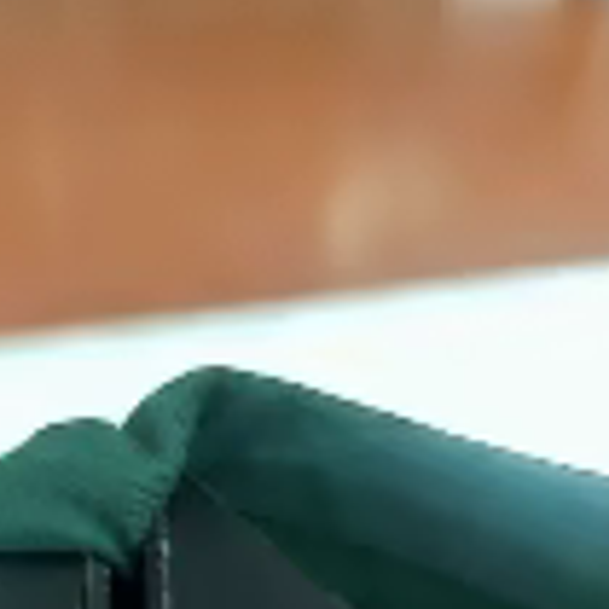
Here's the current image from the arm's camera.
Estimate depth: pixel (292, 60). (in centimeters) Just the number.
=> 107.4
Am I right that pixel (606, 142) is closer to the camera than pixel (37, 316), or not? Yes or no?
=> no
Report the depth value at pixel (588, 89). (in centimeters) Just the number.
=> 106.0
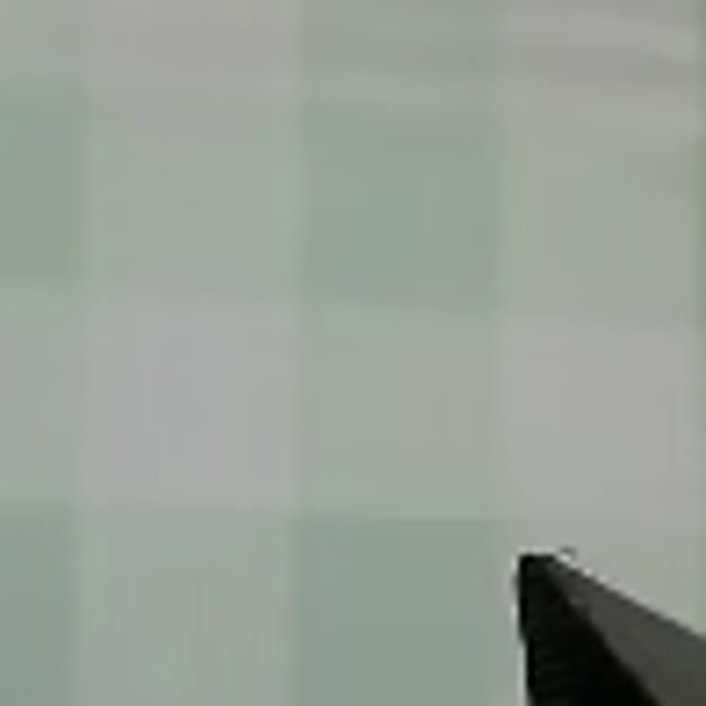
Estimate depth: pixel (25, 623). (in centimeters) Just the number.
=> 29.9
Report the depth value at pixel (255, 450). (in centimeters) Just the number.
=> 31.2
